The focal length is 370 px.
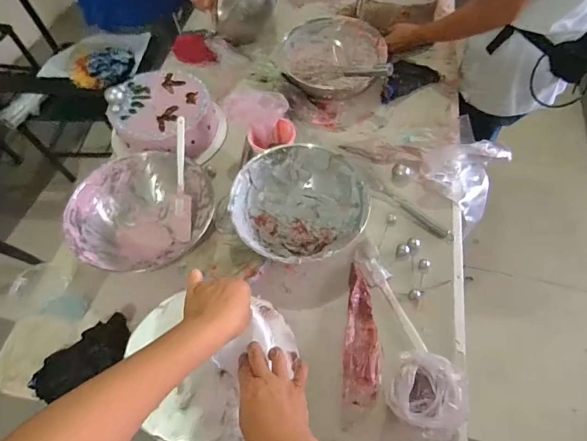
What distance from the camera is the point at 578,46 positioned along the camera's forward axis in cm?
73.1

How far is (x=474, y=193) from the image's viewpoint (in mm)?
749

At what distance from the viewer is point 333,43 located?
2.989 ft

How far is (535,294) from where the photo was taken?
52.51 inches

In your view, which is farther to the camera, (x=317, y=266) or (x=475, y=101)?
(x=475, y=101)

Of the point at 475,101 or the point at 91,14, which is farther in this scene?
the point at 91,14

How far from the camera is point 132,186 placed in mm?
733

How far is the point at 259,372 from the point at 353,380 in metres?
0.176

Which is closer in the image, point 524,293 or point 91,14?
point 91,14

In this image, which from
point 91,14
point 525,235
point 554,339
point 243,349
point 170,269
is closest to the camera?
point 243,349

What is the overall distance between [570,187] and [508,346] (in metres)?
0.692

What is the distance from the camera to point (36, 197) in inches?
67.79

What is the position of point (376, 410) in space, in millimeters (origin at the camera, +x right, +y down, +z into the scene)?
(123, 280, 542)

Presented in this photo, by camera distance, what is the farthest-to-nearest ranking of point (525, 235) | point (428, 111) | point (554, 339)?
1. point (525, 235)
2. point (554, 339)
3. point (428, 111)

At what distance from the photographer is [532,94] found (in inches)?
31.30

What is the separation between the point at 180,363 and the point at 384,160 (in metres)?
0.563

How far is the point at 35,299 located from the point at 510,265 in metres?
1.521

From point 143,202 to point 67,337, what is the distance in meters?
0.262

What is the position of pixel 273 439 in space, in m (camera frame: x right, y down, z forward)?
(-0.021, 0.231, 0.394)

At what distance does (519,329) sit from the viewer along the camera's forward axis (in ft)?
4.465

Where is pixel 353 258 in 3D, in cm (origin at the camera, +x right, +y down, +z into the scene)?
(11.2, 6.9, 67.7)

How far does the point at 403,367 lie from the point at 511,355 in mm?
1162

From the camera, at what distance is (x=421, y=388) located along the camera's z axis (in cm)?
48.7
